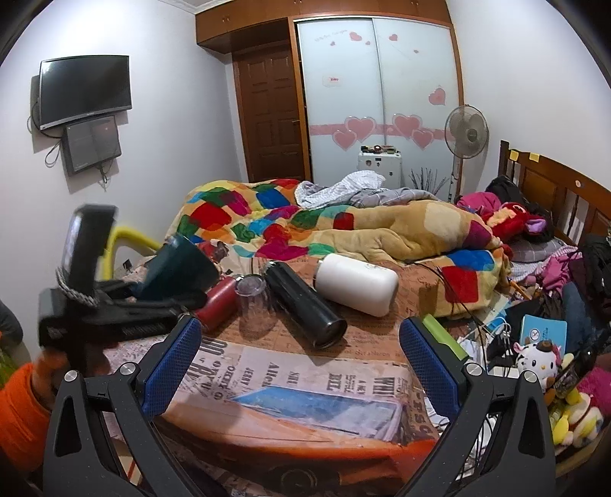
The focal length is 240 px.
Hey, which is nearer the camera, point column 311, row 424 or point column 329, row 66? point column 311, row 424
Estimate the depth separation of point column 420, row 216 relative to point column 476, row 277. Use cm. 13
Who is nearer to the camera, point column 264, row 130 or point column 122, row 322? point column 122, row 322
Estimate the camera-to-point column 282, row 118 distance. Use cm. 251
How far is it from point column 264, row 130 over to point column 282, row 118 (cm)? 28
